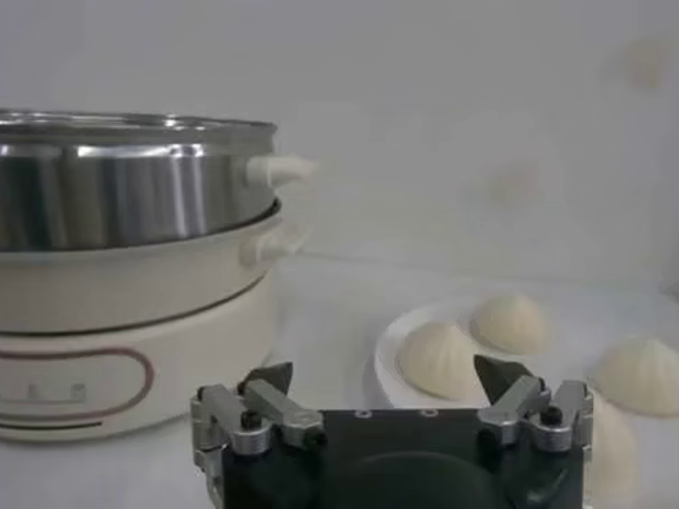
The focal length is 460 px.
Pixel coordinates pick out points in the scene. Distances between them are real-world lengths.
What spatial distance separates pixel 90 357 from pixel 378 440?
0.774 ft

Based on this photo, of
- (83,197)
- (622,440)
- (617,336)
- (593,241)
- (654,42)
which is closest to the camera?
(83,197)

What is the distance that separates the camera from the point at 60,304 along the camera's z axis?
11.37 inches

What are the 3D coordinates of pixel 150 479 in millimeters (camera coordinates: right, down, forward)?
(-128, 152, 311)

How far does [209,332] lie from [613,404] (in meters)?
0.351

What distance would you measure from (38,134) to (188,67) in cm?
53.7

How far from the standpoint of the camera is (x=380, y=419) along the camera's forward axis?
0.157m

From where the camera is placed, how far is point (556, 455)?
0.457 feet

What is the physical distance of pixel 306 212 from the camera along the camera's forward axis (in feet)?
2.445

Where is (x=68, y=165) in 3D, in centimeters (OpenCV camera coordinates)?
(-15.3, -5.0, 26.6)

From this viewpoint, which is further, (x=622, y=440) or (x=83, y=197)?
(x=622, y=440)

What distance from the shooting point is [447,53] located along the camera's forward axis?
0.640 metres

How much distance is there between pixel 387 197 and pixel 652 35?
416 mm

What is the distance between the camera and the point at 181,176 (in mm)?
305

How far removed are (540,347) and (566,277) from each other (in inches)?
10.41

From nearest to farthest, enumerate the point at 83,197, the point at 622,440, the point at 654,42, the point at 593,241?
the point at 83,197 → the point at 622,440 → the point at 654,42 → the point at 593,241

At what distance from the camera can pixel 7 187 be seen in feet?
0.854

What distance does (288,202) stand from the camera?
2.450 feet

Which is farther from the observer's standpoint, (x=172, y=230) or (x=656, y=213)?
(x=656, y=213)

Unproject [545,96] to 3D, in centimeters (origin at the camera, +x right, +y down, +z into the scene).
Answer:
(29.1, -22.3, 62.9)

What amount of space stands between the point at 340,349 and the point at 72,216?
28.4cm

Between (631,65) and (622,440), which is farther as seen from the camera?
(631,65)

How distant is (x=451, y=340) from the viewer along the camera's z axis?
1.378 ft
